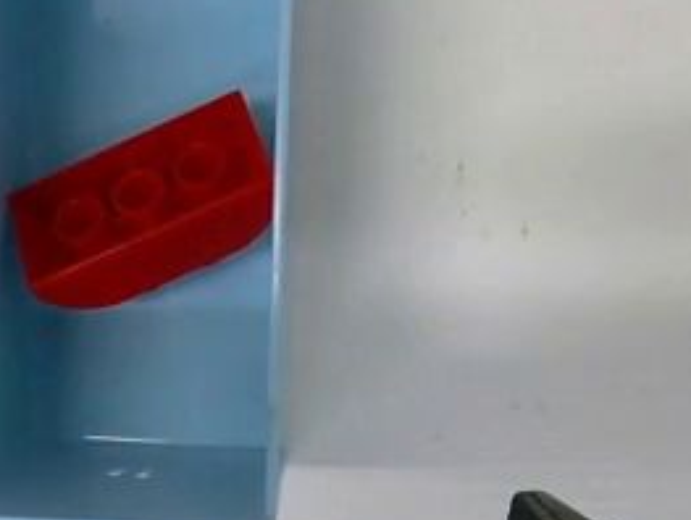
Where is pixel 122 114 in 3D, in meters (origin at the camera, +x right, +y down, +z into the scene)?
(-0.059, -0.038, 0.271)

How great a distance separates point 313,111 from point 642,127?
0.085 m

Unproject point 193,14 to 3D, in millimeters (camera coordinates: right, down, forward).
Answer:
(-40, -63, 271)

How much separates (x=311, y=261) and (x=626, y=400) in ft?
0.302

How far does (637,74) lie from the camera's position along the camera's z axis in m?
0.277

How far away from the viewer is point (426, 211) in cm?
27.6

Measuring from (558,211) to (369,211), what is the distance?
49 mm

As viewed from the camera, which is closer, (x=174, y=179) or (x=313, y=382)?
(x=174, y=179)

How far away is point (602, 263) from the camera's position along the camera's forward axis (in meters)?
0.278

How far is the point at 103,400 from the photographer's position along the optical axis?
0.272 m

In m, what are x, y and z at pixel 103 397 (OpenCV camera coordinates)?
(-0.065, 0.037, 0.272)

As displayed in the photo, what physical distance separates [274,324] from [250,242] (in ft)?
0.147

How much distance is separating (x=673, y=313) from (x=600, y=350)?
21 mm

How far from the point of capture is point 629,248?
278 mm

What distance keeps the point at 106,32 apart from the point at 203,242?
6.7 centimetres

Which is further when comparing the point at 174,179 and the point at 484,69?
the point at 484,69

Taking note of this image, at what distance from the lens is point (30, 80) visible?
26.3cm

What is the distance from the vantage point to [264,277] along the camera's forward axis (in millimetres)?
273

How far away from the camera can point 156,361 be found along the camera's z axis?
27.3 centimetres

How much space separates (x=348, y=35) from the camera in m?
0.275
